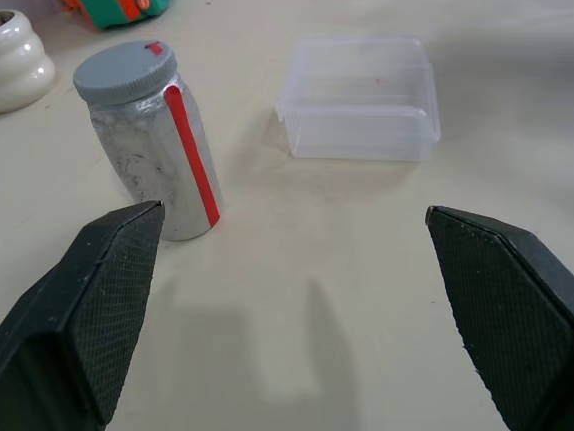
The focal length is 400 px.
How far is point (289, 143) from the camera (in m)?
0.280
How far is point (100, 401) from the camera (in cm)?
6.5
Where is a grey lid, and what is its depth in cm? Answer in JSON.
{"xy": [127, 71], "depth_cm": 17.4}
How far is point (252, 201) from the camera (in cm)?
25.7
